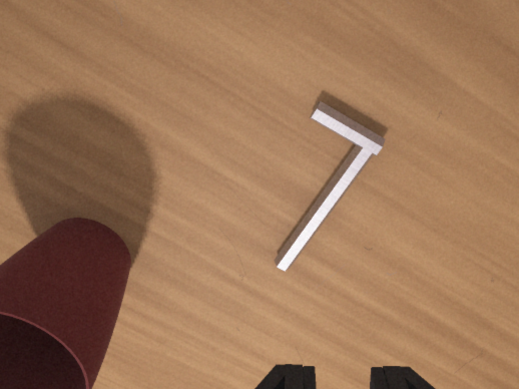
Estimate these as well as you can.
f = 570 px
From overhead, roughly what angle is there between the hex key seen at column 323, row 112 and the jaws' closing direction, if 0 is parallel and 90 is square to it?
approximately 62 degrees
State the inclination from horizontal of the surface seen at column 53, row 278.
approximately 84 degrees
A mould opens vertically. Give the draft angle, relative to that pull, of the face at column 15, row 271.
approximately 6 degrees
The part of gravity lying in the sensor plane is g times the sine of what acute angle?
approximately 32 degrees
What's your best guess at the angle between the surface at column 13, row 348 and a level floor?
approximately 83 degrees
